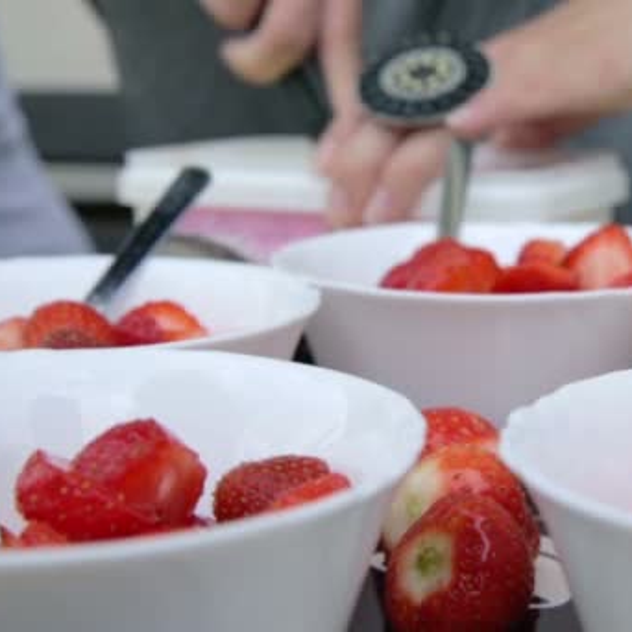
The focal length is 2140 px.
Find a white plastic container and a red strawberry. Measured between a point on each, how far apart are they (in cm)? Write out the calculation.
White plastic container: pixel (296, 191), depth ≈ 81.3 cm
Red strawberry: pixel (457, 481), depth ≈ 49.7 cm
Difference in the image plane ≈ 10.7 cm
Depth difference = 81.3 - 49.7 = 31.6 cm
Total distance = sqrt(difference in the image plane^2 + depth difference^2) = sqrt(10.7^2 + 31.6^2) = 33.4 cm
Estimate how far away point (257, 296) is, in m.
0.625
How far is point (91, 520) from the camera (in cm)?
46.5
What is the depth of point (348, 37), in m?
0.947
